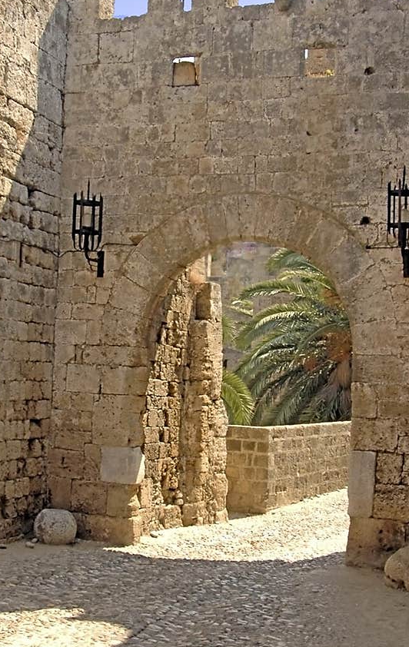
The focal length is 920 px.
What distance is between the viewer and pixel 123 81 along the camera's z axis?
901 centimetres

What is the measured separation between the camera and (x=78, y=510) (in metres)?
8.63

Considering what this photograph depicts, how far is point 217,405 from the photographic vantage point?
10632 millimetres

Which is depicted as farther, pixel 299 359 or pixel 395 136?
pixel 299 359

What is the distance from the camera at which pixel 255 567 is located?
7.94 metres

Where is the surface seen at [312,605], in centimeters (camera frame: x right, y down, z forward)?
(76, 199, 642)

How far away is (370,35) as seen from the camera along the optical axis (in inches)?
326

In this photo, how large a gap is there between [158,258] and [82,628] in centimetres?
398

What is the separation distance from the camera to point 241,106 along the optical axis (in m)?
8.60

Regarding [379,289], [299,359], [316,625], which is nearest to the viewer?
[316,625]

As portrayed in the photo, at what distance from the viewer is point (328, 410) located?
1571 cm

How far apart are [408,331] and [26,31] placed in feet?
14.5

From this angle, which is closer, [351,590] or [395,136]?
[351,590]

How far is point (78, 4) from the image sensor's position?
9278mm

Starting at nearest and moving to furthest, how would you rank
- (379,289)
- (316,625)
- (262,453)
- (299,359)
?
(316,625)
(379,289)
(262,453)
(299,359)

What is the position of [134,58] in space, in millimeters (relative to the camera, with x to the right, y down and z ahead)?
(-681, -2554, 8997)

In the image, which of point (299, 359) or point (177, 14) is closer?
point (177, 14)

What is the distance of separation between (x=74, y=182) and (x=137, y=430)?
252cm

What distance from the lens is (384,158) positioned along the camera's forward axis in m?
8.09

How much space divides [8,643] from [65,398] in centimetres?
384

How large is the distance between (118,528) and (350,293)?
3027 millimetres

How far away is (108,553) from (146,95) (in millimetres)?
4317

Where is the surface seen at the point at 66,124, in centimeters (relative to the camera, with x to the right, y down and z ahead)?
(-137, -196, 916)
